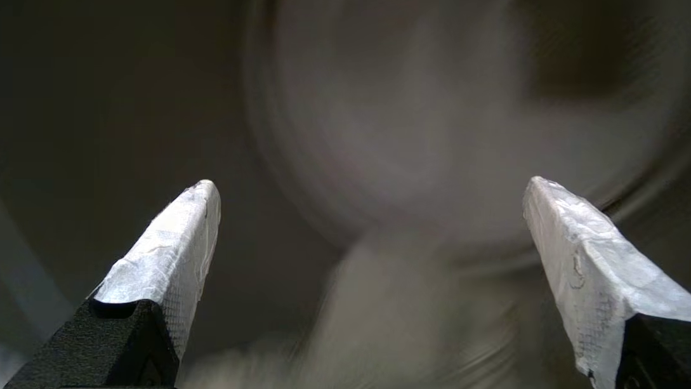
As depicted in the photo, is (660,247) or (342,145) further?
(342,145)

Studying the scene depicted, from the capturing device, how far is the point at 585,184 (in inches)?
23.27

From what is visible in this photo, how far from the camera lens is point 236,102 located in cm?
64.8

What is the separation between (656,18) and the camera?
0.529m

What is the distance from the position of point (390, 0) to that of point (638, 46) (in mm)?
345

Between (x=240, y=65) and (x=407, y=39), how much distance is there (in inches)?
10.37

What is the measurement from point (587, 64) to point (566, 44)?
0.128 feet

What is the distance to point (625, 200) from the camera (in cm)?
57.6

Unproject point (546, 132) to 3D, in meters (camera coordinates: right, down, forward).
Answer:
(0.290, -0.089, 0.604)

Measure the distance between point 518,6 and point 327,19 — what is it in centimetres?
28.0

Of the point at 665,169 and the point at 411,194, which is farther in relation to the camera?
the point at 411,194

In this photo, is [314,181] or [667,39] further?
[314,181]

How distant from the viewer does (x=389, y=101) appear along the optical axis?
68.8 centimetres

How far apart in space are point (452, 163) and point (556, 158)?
0.150 m

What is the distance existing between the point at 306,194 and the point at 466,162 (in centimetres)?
26.7

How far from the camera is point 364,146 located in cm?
70.8

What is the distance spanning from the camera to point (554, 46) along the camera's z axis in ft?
1.893

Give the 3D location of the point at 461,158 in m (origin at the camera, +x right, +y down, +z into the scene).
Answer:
(0.185, -0.058, 0.668)

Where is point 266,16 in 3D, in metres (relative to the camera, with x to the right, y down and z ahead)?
(-0.121, -0.273, 0.640)

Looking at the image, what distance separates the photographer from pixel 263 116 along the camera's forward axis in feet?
2.245

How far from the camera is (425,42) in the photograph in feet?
2.154
